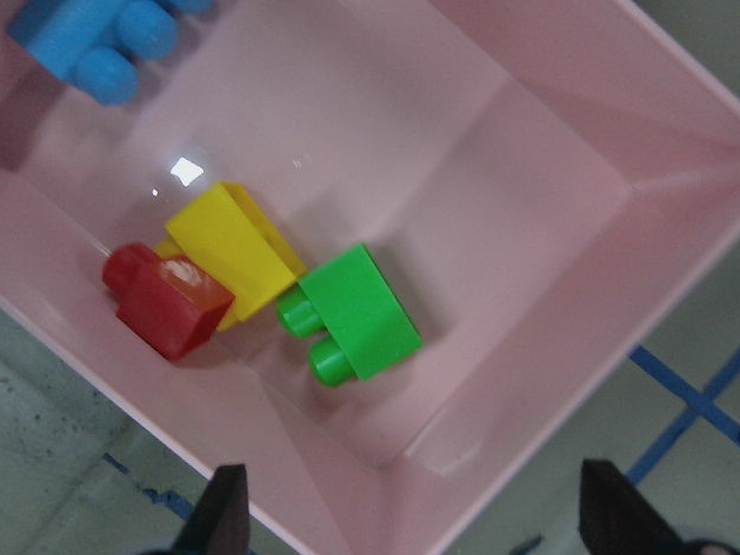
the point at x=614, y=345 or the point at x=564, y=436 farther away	the point at x=564, y=436
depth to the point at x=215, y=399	26.5 centimetres
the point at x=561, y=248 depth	30.7 centimetres
